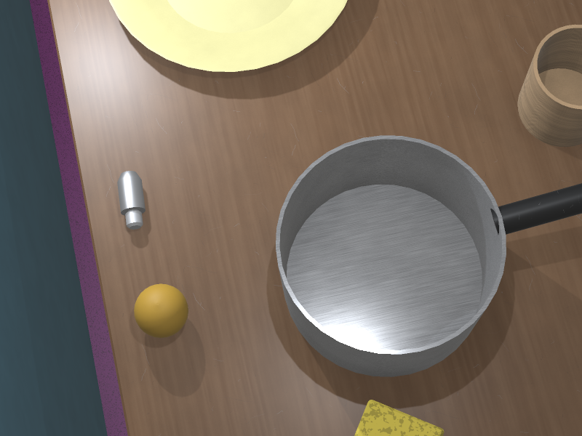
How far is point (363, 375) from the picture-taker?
918 mm

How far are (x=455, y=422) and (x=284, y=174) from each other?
9.80 inches

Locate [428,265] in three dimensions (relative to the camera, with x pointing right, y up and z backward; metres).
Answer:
(0.112, -0.039, -0.942)

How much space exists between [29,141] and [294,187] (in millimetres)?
907

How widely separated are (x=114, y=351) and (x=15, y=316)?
40.8 centimetres

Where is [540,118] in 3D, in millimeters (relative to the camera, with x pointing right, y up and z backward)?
(204, 82, -948)

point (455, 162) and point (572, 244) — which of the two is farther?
point (572, 244)

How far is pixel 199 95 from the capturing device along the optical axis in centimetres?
100.1

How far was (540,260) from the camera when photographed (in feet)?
3.101

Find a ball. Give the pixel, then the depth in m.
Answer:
[161,310], 0.895 m

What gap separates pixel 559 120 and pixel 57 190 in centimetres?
109.5

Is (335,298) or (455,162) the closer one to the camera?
(455,162)

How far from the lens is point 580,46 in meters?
0.955

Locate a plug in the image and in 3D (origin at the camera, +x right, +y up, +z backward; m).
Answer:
(131, 198), at (-0.131, 0.016, -0.949)

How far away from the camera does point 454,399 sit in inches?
35.82

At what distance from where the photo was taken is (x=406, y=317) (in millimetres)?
928

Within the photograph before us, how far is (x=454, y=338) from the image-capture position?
83.7cm

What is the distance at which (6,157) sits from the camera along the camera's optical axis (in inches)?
58.00
